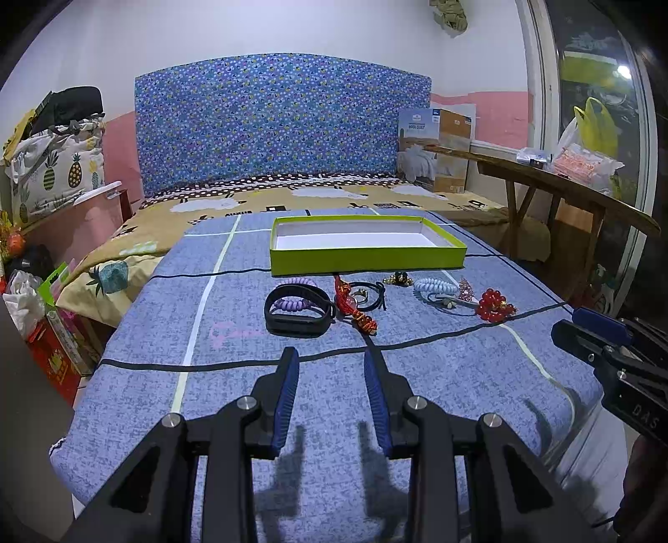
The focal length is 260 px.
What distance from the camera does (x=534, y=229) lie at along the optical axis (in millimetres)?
898

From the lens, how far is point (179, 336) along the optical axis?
0.690 ft

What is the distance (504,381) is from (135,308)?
1.257ft

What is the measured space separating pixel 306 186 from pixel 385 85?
0.956m

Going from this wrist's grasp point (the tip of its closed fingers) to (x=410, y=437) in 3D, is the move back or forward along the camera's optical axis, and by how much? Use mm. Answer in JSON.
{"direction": "back", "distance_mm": 65}

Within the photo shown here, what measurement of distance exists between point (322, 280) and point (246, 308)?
0.099 meters

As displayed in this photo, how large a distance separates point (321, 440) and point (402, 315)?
154 mm

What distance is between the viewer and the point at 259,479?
0.112 meters

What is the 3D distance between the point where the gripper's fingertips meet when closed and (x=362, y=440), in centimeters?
6.3

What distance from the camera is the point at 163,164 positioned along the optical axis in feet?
3.842

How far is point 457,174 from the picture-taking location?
1.348 m

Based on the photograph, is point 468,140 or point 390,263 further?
point 468,140

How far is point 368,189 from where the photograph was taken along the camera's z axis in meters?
1.291

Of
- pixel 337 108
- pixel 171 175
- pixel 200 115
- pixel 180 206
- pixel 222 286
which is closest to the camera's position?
pixel 222 286

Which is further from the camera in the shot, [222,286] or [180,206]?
[180,206]

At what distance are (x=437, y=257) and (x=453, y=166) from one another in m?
1.336

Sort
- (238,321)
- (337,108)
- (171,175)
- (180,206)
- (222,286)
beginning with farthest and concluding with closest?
(337,108)
(171,175)
(180,206)
(222,286)
(238,321)

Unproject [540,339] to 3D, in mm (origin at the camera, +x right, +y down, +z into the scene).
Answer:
(234, 58, 211)

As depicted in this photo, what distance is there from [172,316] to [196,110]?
148.1 centimetres

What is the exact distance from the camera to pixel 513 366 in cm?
18.3

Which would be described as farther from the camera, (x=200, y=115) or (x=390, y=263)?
(x=200, y=115)

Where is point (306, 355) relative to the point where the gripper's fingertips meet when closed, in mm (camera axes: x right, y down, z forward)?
(-19, 20, 70)

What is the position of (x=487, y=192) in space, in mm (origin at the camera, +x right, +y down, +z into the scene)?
(970, -584, 1299)

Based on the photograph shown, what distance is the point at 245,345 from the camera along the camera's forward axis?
208 mm

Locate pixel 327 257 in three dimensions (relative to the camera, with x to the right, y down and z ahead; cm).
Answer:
(-0.4, -3.7, 31.3)

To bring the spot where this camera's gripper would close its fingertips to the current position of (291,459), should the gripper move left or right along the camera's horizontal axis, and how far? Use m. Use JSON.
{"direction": "left", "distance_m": 0.023}

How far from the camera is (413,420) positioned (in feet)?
0.231
